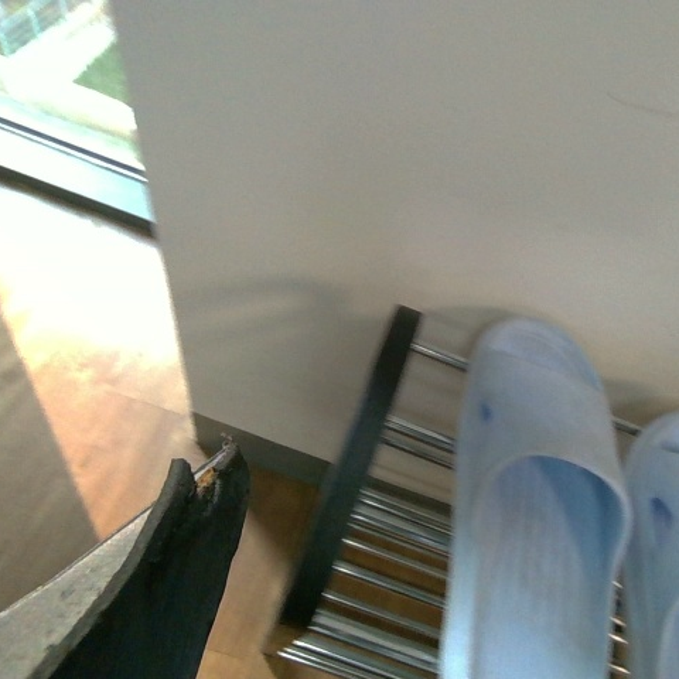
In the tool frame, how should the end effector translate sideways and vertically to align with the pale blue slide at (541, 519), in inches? Right: 2.2 inches, then down: 6.6 inches
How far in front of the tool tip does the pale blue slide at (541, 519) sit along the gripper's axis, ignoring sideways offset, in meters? About 0.144 meters
